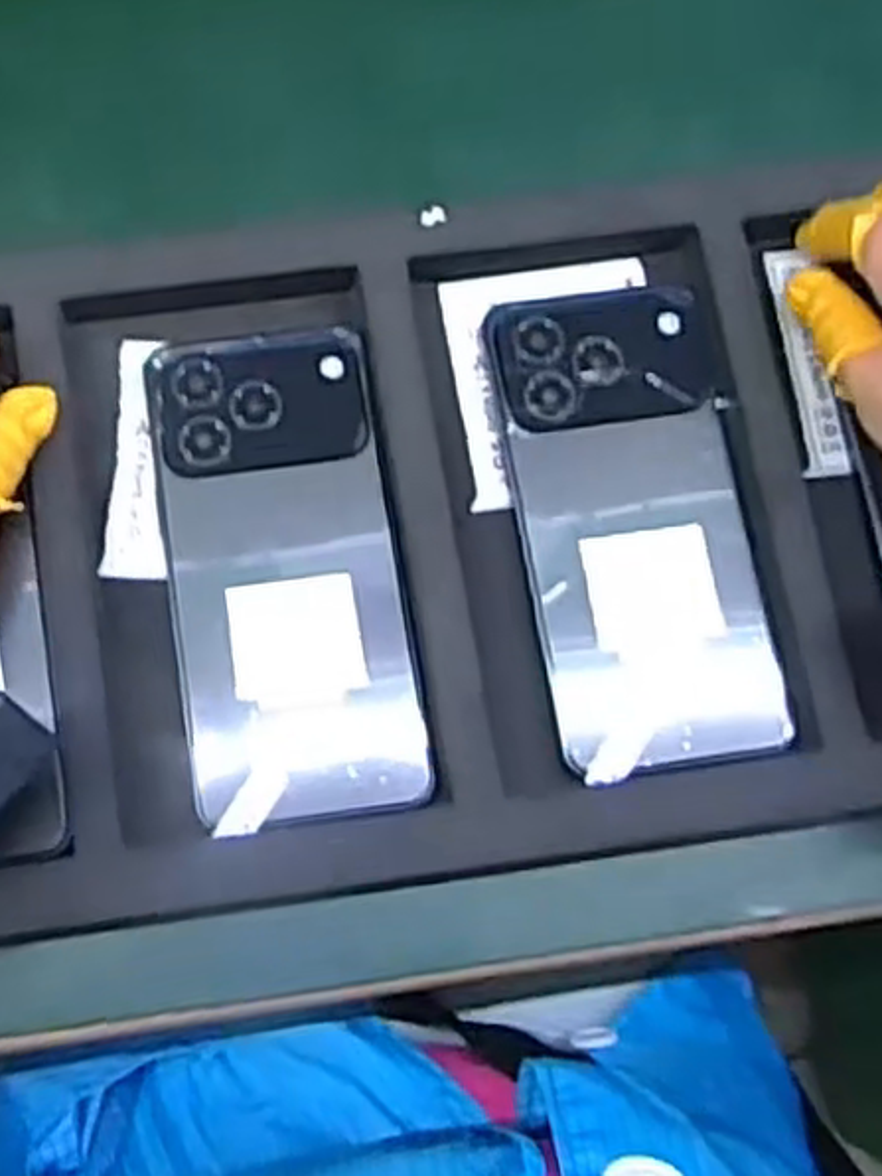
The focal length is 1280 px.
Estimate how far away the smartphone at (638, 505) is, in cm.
42.4
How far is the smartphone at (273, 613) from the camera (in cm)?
41.6
